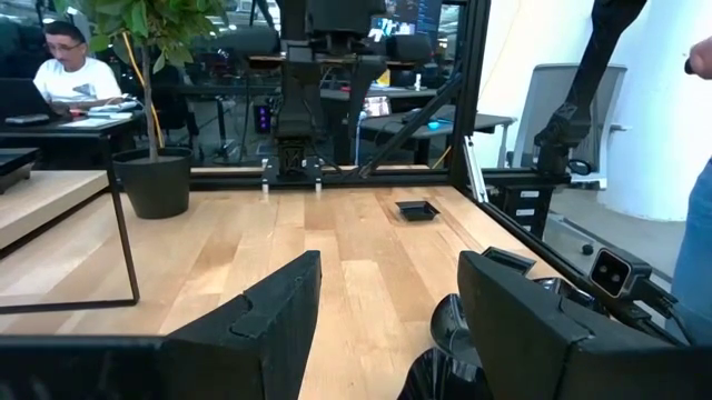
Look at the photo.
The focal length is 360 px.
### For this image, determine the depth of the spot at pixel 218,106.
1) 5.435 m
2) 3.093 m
2) 3.093 m

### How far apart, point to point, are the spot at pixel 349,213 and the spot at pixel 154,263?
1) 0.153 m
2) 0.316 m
2) 0.316 m

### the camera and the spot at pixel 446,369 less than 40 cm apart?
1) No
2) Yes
2) Yes

